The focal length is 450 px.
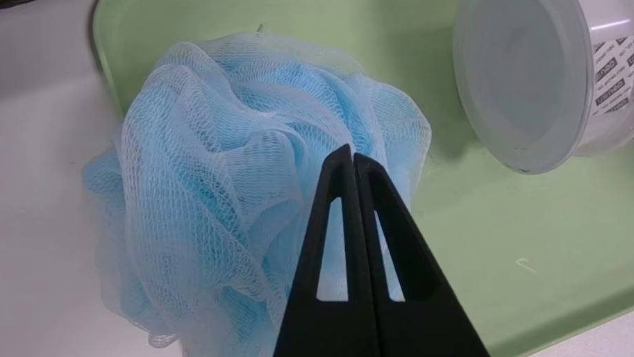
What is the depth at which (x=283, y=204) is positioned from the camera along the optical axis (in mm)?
147

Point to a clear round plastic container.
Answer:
(554, 58)

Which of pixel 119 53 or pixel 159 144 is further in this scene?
pixel 119 53

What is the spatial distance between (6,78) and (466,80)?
0.828 feet

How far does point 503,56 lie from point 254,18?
5.35 inches

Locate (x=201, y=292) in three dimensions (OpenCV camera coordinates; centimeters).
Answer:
(-3.8, 3.8, 14.8)

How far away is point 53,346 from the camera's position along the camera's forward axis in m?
0.227

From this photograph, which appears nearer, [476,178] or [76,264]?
[76,264]

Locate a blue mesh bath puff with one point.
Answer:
[246, 161]

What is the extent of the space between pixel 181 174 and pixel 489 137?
17.6 centimetres

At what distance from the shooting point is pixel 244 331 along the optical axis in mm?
157

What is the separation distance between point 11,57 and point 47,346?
15.4cm

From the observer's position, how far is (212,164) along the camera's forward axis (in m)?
0.142

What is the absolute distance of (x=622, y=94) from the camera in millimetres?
185

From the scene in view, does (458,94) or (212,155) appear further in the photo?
(458,94)

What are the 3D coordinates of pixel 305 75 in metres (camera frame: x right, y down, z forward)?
(-0.005, -0.040, 0.173)

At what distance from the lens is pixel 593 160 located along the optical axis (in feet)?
0.918

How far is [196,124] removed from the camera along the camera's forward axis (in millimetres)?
145

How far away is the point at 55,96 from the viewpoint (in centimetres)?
23.8
